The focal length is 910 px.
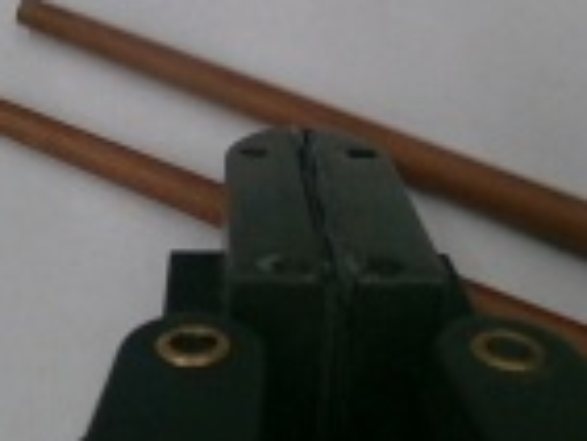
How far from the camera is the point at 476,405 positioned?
0.211ft

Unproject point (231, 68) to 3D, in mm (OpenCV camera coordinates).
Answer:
(-9, -21, 120)

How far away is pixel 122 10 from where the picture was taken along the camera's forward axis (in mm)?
122

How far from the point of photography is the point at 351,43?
0.402 ft

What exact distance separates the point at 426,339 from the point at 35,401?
53 millimetres

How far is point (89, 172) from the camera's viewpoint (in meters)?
0.115

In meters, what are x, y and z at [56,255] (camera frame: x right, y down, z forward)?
(-0.030, 0.004, 0.111)

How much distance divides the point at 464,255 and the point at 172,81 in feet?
0.142

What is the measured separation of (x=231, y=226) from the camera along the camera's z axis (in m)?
0.081

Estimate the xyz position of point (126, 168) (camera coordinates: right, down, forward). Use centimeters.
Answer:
(-2.1, -0.7, 11.3)

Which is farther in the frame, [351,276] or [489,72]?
[489,72]

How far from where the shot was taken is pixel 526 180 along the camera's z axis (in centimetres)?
11.6

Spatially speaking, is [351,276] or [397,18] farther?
[397,18]

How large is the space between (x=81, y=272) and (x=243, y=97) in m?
0.031

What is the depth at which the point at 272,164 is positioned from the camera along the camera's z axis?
92mm

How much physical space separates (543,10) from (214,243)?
0.184 ft

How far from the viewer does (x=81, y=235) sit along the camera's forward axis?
11.2 centimetres

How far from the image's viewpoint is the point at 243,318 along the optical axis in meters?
0.075

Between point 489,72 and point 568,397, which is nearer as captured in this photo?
point 568,397

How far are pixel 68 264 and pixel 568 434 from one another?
0.067 m
